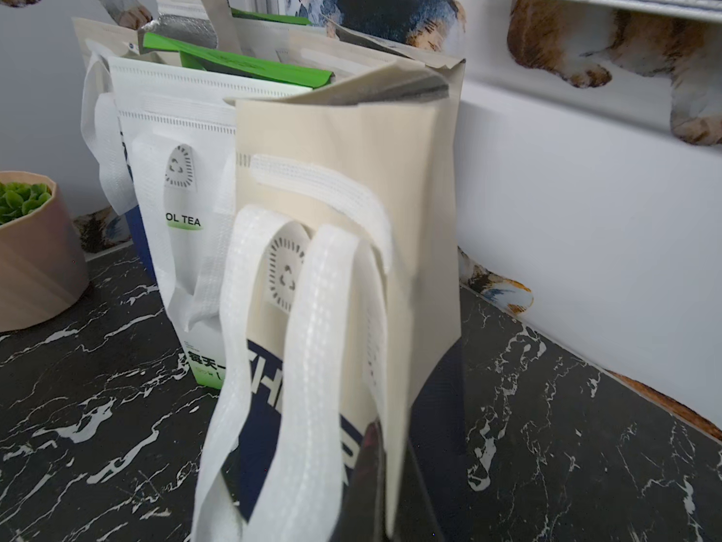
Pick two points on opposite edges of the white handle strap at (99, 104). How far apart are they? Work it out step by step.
True size ≈ 15.5 cm
Edges: (89, 40), (116, 212)
Size in pixels = √((116 − 89)² + (212 − 40)²) = 174 px
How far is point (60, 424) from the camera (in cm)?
28.7
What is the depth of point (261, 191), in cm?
13.1
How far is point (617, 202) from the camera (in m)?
0.35
